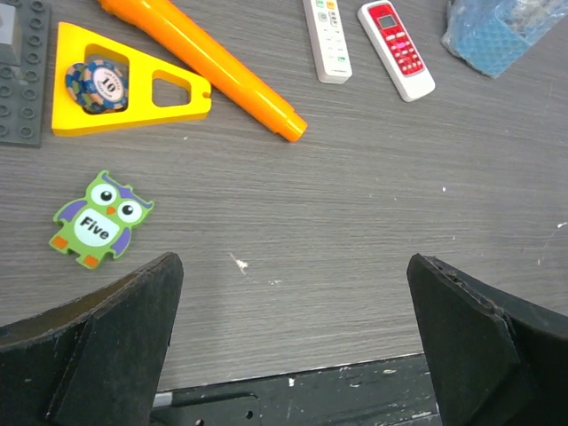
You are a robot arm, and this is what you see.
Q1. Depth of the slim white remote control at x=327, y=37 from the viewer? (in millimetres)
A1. 427 millimetres

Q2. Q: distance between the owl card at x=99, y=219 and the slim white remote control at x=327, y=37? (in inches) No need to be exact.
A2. 12 inches

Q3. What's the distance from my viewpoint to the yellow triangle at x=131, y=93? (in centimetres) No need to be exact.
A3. 33 centimetres

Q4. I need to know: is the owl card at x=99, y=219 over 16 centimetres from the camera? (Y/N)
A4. Y

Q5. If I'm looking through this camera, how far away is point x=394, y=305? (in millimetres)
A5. 405 millimetres

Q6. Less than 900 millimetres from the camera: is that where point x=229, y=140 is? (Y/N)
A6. Y

